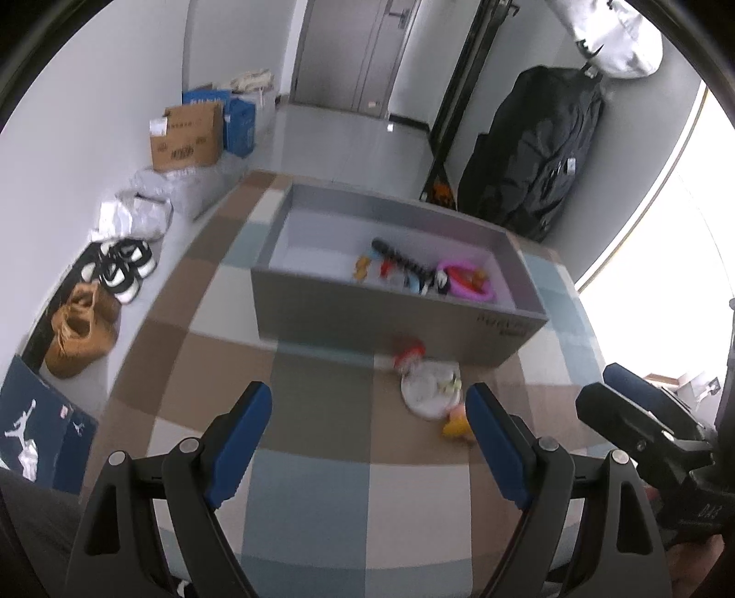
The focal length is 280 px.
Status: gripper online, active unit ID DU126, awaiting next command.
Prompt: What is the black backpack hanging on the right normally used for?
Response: carrying belongings

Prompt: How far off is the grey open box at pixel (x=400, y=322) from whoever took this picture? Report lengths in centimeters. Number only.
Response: 15.7

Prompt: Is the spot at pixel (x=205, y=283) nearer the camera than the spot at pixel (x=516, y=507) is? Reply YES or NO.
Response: NO.

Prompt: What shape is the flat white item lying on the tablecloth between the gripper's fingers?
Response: It is round, like a disc.

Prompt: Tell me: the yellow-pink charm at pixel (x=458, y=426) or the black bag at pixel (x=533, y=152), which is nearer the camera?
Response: yellow-pink charm

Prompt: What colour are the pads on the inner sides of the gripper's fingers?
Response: blue

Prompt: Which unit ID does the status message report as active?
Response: The active unit ID is DU126.

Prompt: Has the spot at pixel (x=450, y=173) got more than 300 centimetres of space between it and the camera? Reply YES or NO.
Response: NO.

